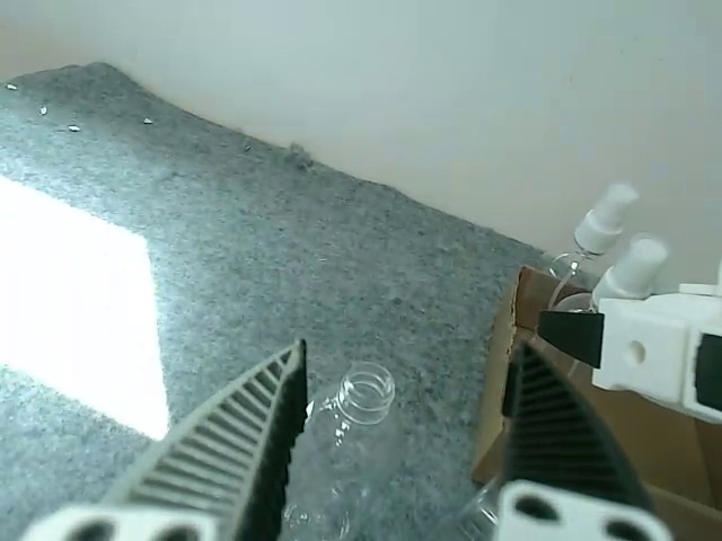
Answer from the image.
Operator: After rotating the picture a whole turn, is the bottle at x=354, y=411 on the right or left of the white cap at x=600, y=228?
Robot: left
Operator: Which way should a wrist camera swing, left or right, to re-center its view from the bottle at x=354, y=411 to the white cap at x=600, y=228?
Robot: right
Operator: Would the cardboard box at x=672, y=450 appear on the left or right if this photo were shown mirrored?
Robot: left
